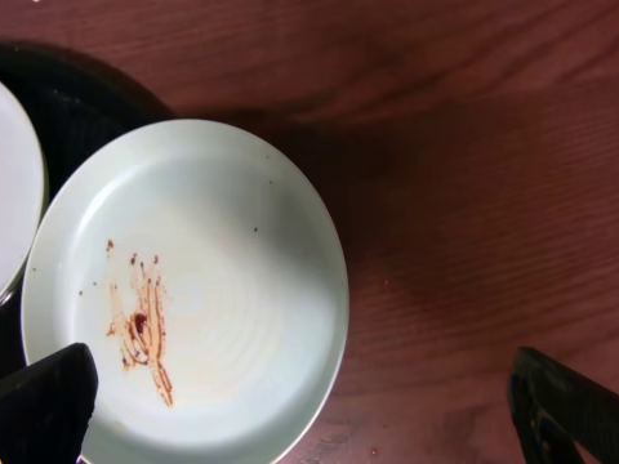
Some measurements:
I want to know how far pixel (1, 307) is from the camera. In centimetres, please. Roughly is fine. approx. 24cm
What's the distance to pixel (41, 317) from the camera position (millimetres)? approx. 228mm
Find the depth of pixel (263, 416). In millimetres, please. approx. 205mm
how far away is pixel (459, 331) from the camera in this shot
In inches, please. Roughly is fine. approx. 10in
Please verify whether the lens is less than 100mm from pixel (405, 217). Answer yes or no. no
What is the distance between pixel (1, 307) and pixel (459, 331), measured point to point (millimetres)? approx. 270mm
